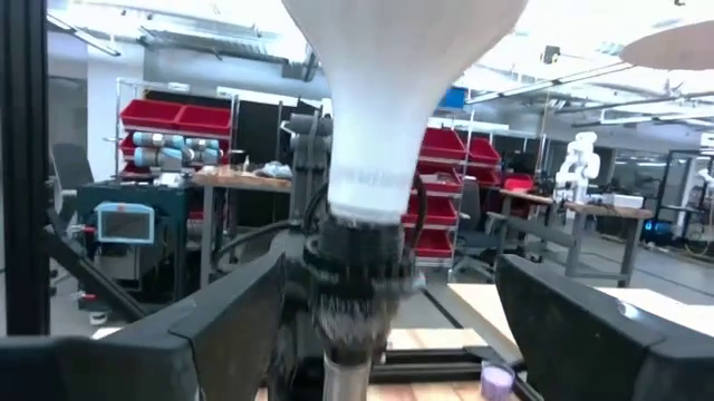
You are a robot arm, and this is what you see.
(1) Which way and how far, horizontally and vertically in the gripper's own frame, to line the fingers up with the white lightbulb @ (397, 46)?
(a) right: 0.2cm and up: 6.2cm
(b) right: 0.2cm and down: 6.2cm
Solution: a
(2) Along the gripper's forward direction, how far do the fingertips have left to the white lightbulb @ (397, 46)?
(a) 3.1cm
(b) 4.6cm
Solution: a
